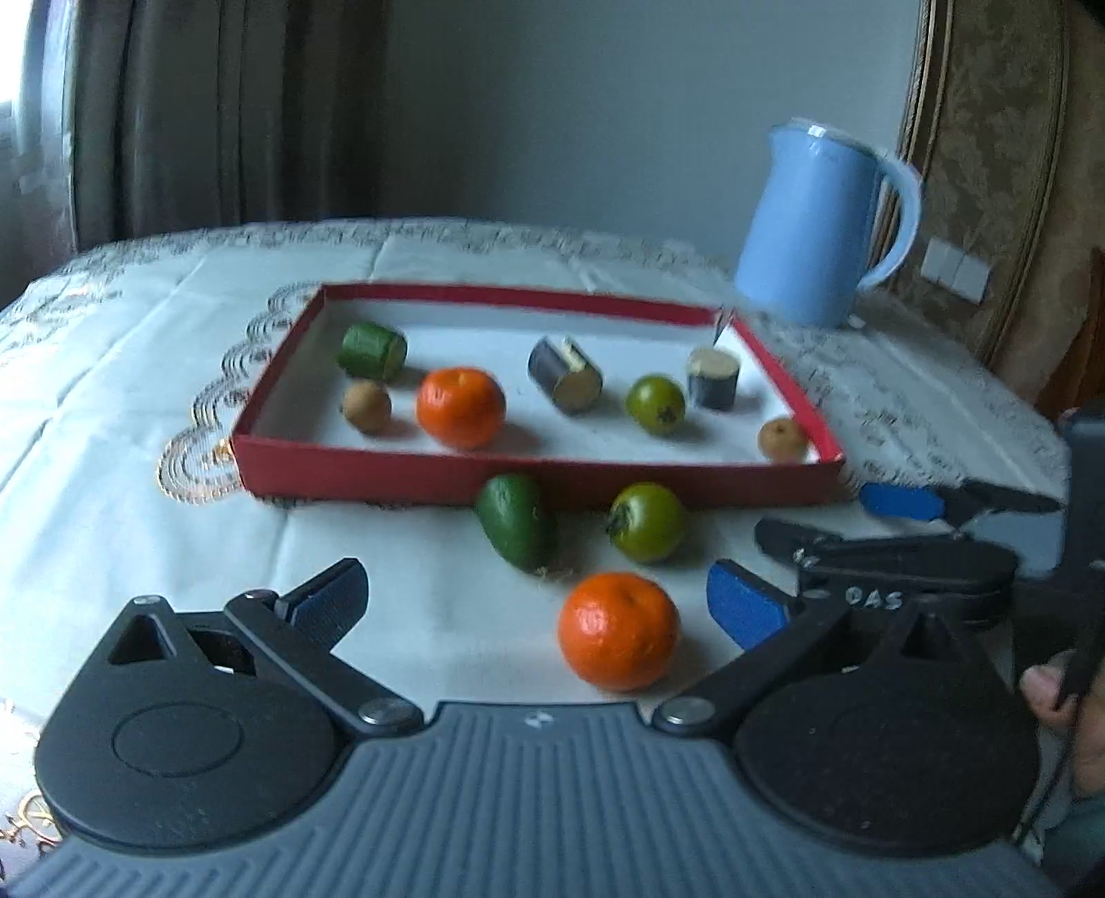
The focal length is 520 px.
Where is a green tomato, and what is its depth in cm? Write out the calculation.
Position in the image: (655, 403)
Endpoints: (635, 382), (679, 425)
Size in the image = √((679 − 635)² + (425 − 382)²) = 62 px
Actual size ≈ 3.5 cm
Distance = focal length × actual size ÷ size in the image = 520 × 3.5 ÷ 62 = 29.4 cm
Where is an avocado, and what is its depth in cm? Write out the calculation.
Position in the image: (516, 521)
Endpoints: (494, 477), (543, 572)
Size in the image = √((543 − 494)² + (572 − 477)²) = 107 px
Actual size ≈ 4.3 cm
Distance = focal length × actual size ÷ size in the image = 520 × 4.3 ÷ 107 = 20.9 cm
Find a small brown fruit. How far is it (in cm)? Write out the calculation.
Position in the image: (367, 405)
Endpoints: (364, 434), (369, 380)
Size in the image = √((369 − 364)² + (434 − 380)²) = 54 px
Actual size ≈ 2.7 cm
Distance = focal length × actual size ÷ size in the image = 520 × 2.7 ÷ 54 = 26.0 cm
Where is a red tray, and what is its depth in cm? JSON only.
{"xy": [539, 476], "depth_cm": 21.6}
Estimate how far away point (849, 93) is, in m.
0.752
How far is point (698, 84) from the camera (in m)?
0.918
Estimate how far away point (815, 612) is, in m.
0.085
